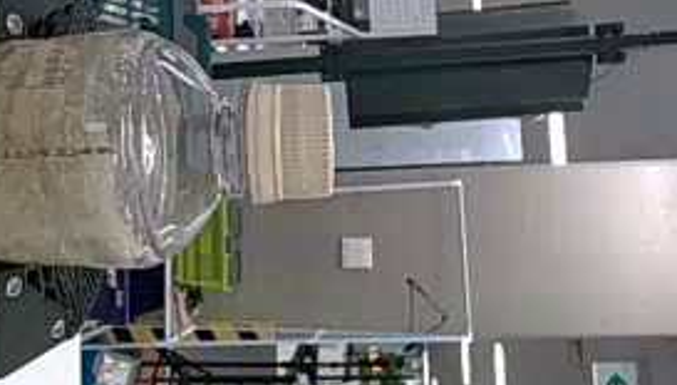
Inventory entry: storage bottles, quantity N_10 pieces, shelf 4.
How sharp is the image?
Rather soft and grainy

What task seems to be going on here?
It looks like a bottle is being handled or viewed up close, perhaps to be picked up or moved.

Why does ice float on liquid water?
Ice floats because it is less dense than liquid water.

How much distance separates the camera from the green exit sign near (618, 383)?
In this image, the depth of the green exit sign near (618, 383) is roughly 3.19 m.

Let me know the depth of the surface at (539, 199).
The z-distance from the camera to the surface at (539, 199) is 2.27 m.

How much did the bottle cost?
I can't tell the bottle's price from a photo.

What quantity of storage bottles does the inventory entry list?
N_10 pieces

